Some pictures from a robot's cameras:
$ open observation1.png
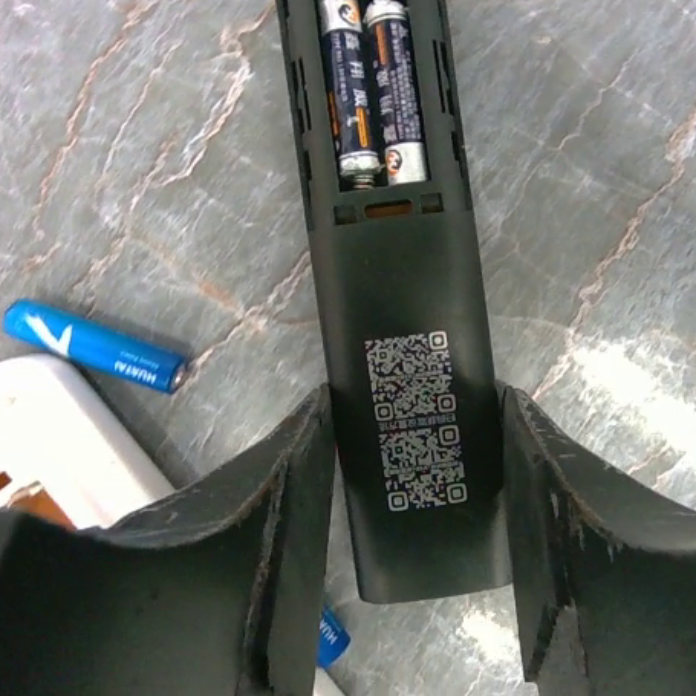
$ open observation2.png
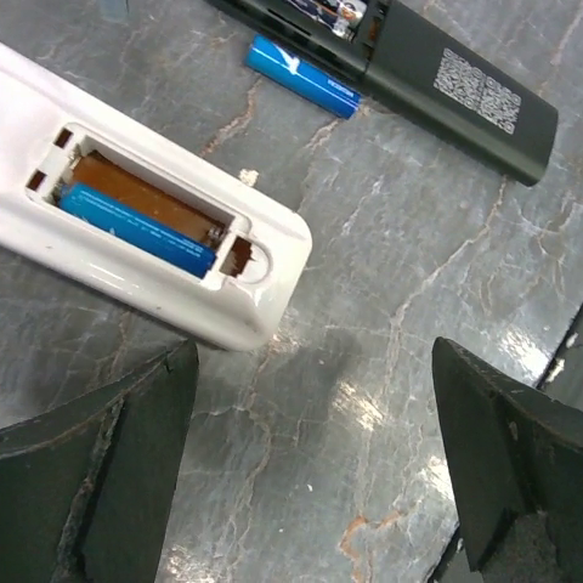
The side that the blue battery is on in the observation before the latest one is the left.
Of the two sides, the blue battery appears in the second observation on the left.
